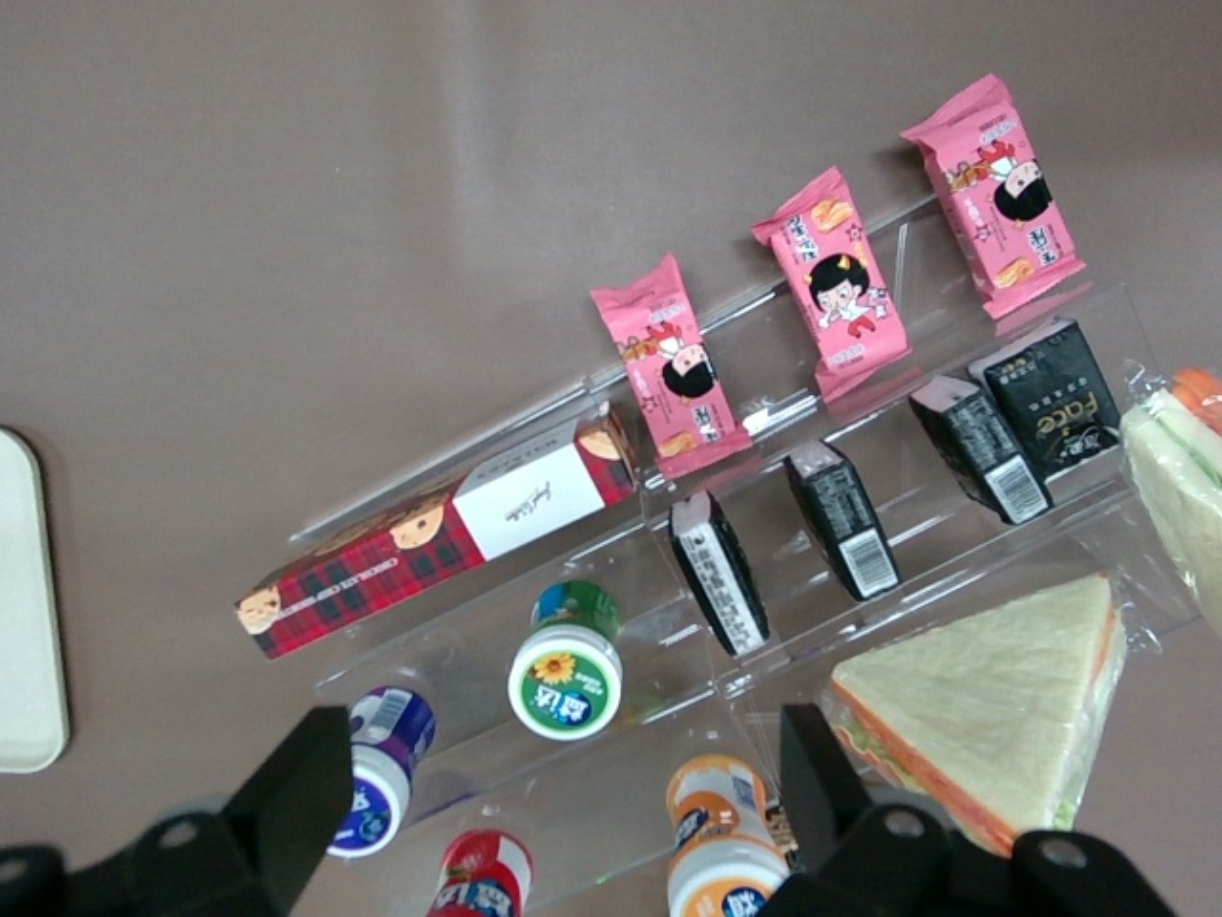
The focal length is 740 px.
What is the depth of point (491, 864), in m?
0.38
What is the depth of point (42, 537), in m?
0.53
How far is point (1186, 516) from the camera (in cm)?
31.8
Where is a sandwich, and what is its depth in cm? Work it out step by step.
Position in the image: (978, 711)
Edge pixels: (881, 772), (1111, 692)
Apparent size = sqrt((1111 - 881)^2 + (772 - 692)^2) = 244 px
Physical size: about 11.0 cm
Distance from the camera = focal length * physical size / apparent size = 740 * 11.0 / 244 = 33.4 cm
